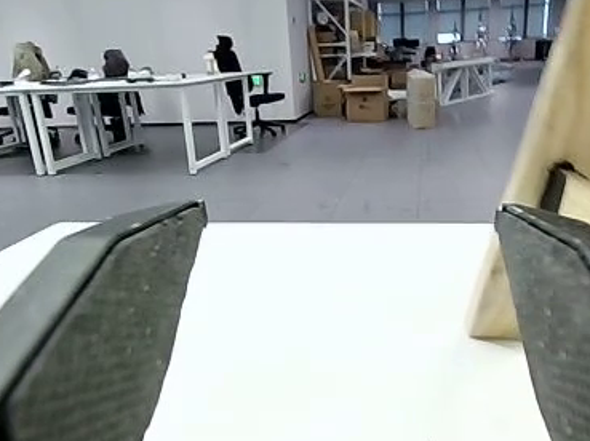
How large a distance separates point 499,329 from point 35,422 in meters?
0.275

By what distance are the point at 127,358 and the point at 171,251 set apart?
22 millimetres

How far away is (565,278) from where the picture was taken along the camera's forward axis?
67mm

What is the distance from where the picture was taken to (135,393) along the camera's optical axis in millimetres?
77

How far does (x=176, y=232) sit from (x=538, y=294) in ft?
0.211

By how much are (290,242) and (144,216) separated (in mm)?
377

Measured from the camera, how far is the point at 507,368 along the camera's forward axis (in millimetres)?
263

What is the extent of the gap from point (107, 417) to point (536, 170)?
0.226 metres

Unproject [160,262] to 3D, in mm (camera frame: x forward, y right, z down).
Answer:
(87, -22, 7)

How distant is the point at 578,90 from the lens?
0.215 m

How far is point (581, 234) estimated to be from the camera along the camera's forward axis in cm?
7.0

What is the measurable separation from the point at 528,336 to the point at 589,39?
0.189 m

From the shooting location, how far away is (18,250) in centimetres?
51.7

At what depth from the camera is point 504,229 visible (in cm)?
9.1

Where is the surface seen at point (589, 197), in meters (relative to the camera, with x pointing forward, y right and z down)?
(0.204, 0.133, -0.010)

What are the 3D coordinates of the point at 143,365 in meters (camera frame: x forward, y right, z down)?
(0.080, -0.023, 0.022)

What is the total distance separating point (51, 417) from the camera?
0.060 metres

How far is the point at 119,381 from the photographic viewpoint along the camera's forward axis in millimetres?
73
